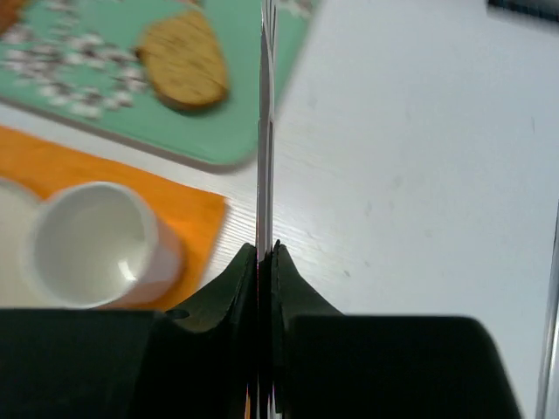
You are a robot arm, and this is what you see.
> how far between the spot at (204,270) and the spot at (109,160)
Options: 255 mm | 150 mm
150 mm
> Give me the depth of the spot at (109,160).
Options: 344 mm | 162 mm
344 mm
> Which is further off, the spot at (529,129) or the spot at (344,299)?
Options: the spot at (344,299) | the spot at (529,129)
the spot at (529,129)
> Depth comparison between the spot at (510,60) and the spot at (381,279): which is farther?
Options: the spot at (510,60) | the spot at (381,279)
the spot at (510,60)
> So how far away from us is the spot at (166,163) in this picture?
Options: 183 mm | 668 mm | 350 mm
350 mm
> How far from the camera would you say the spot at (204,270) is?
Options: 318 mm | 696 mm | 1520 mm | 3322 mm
318 mm
